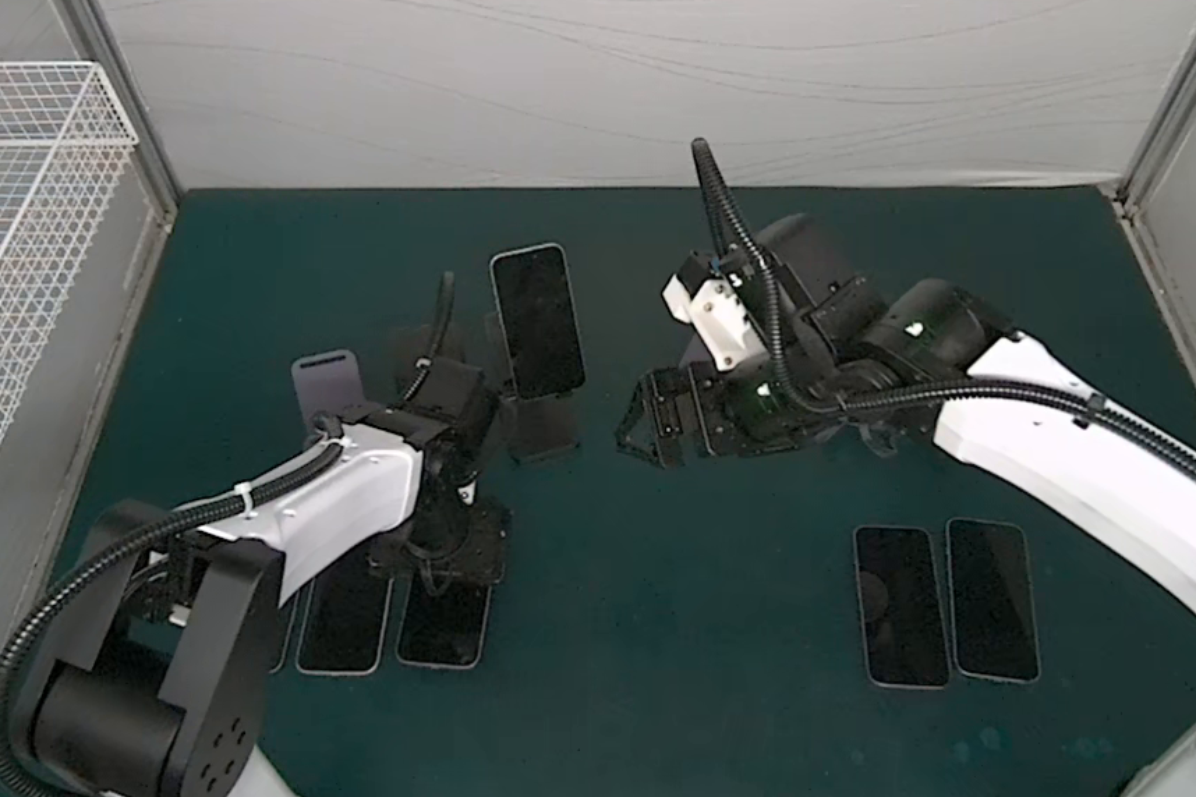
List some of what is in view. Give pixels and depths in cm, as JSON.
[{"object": "black back-left phone", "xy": [535, 293], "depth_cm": 95.0}, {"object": "purple front-right phone", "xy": [898, 570], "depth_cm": 92.2}, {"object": "purple round stand", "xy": [326, 383], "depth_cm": 94.7}, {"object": "black folding phone stand", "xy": [424, 347], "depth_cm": 95.7}, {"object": "black back-left stand", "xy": [535, 428], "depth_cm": 102.2}]
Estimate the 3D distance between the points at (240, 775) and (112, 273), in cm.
84.3
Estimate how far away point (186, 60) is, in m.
1.115
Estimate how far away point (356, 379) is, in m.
0.955
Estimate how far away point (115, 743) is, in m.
0.455
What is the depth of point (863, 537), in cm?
94.6
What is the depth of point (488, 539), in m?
0.832
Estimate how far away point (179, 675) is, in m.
0.459
